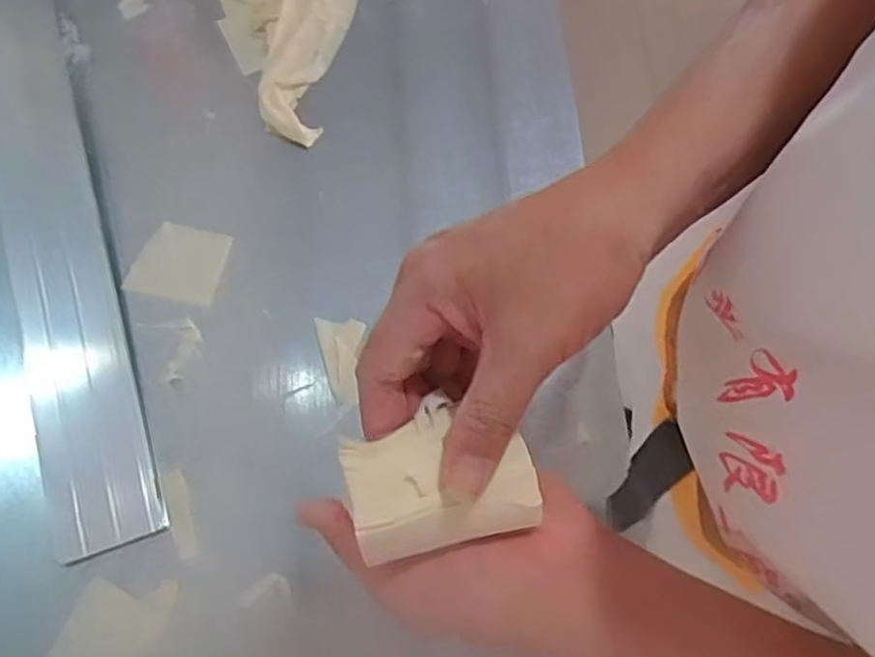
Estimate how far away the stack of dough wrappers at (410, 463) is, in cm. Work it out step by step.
Opposite edges: (346, 496), (528, 451)
Physical size: about 7.8 cm
Size in pixels = sqrt((528 - 346)^2 + (496 - 451)^2) = 187 px
Focal length: about 720 px
Depth = focal length * physical size / size in pixels = 720 * 7.8 / 187 = 30.0 cm
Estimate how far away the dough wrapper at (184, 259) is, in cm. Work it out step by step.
Opposite edges: (130, 265), (219, 285)
Physical size: about 9.0 cm
Size in pixels = sqrt((219 - 130)^2 + (285 - 265)^2) = 91 px
Depth = focal length * physical size / size in pixels = 720 * 9.0 / 91 = 71.2 cm
